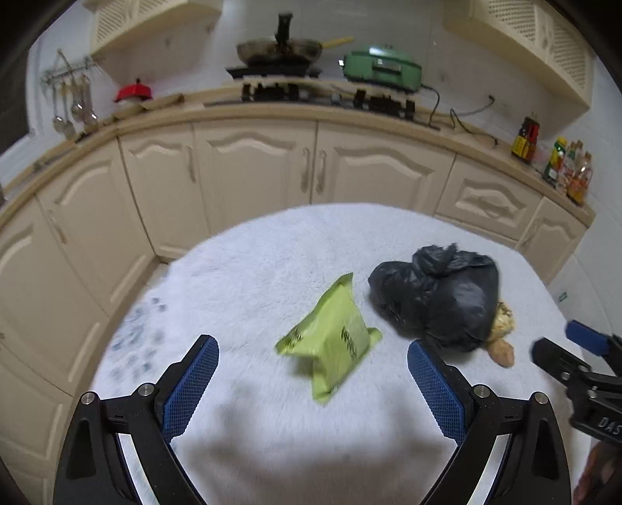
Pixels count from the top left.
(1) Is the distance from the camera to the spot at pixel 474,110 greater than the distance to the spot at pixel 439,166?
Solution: yep
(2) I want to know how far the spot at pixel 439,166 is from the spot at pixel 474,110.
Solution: 69.1cm
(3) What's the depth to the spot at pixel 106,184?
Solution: 71.9cm
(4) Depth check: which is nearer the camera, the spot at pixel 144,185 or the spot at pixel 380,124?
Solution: the spot at pixel 380,124
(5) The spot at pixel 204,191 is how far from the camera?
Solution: 96.0cm
